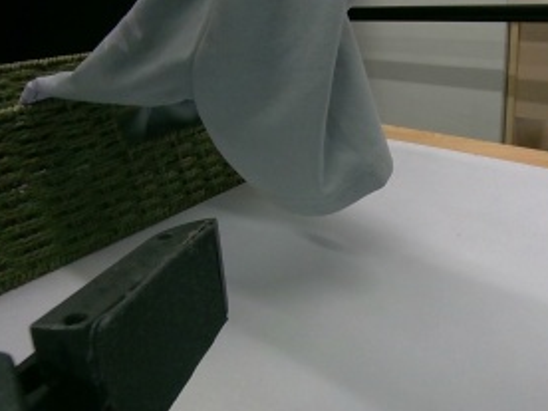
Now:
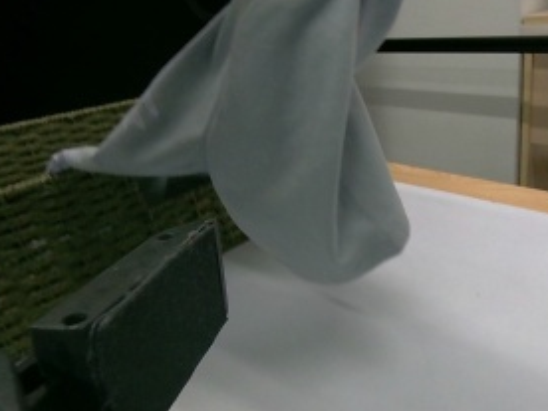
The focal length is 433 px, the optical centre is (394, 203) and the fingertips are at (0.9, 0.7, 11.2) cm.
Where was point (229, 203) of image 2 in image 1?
[214, 131]
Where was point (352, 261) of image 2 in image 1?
[336, 191]
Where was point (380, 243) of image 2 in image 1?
[364, 174]
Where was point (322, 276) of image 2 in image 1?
[306, 207]
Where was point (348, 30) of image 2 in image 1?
out of view
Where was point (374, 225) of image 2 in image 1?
[359, 157]
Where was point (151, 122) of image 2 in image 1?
[135, 44]
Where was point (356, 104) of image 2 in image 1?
[347, 34]
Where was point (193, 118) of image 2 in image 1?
[180, 40]
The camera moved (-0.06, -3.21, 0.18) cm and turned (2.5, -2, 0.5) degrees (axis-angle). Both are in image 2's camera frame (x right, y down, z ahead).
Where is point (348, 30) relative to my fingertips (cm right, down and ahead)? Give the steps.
In image 1: out of view, so can't triangulate
Depth by eye ≈ 21.4 cm
Right of the camera = (x − centre x) × depth / focal length = (348 − 394) × 21.4 / 433 = -2.3 cm
Down from the camera = (y − centre y) × depth / focal length = (30 − 203) × 21.4 / 433 = -8.6 cm
Offset = (right, down, depth) − fingertips = (-2.3, -8.6, 21.4) − (0.9, 0.7, 11.2) = (-3.2, -9.3, 10.2) cm
Would the fingertips close on that exact spot? no
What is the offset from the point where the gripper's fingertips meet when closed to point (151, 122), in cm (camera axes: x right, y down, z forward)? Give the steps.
In image 1: (135, 44)
Lens distortion: small
Corrected for the turn = (135, 44) rotated by (-2.5, 2, -0.5) degrees = (157, 70)
Shift in y = 70 − 122 = -52 px
Pixels from centre = 70 − 203 = -133 px
Depth = (focal length × move down − pixels from centre × move ahead) / shift = (433 × (-3.21) − (-133) × 0.18) / (-52) = (-1389.93 − (-23.94)) / (-52) = -1365.99 / (-52) = 26.3 cm
Right of the camera = (x − centre x) × depth / focal length = (151 − 394) × 26.3 / 433 = -14.8 cm
Down from the camera = (y − centre y) × depth / focal length = (122 − 203) × 26.3 / 433 = -4.9 cm
Offset = (right, down, depth) − fingertips = (-14.8, -4.9, 26.3) − (0.9, 0.7, 11.2) = (-15.7, -5.6, 15.1) cm
Would the fingertips close on that exact spot? no
